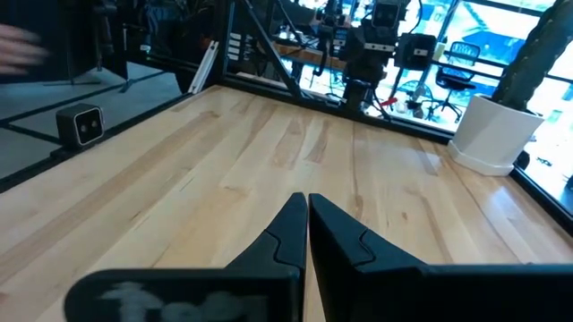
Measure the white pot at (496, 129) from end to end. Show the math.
True size: about 13.5 cm
Opposite edges: (475, 170), (508, 108)
Apparent size = sqrt((508 - 475)^2 + (170 - 108)^2) = 70 px
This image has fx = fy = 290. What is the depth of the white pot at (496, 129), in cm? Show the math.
Distance from the camera = focal length * true size / apparent size = 290 * 13.5 / 70 = 55.9 cm
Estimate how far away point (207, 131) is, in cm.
52.0
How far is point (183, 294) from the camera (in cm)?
3.3
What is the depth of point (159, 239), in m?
0.291
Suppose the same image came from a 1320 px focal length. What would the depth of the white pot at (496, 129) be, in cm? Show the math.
Distance from the camera = focal length * true size / apparent size = 1320 * 13.5 / 70 = 254.6 cm
